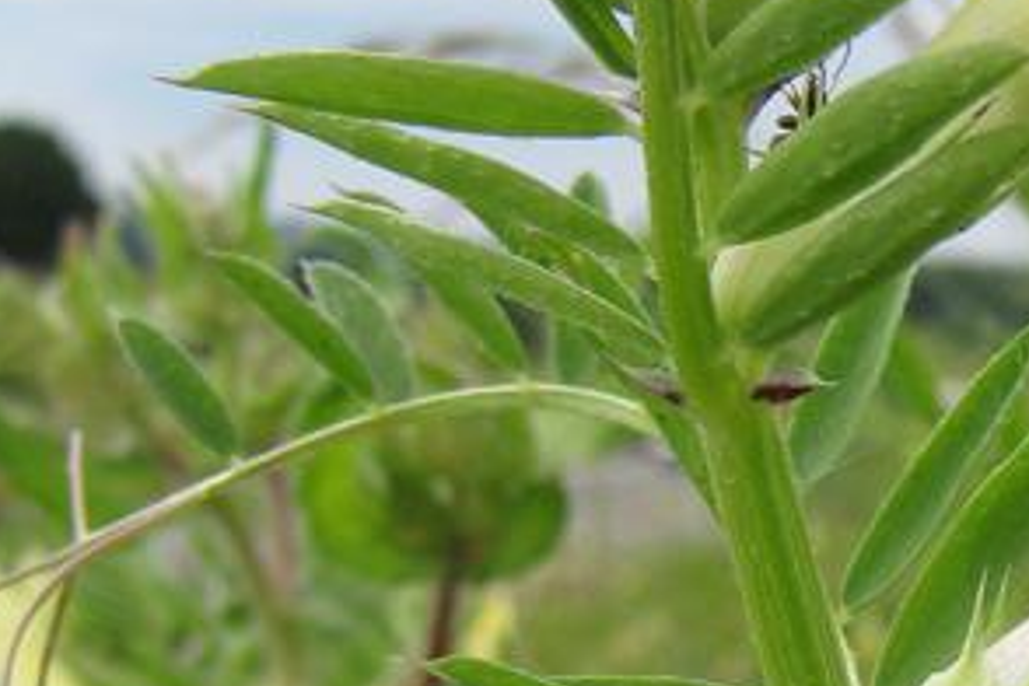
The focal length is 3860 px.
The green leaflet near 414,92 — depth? 0.12 m.
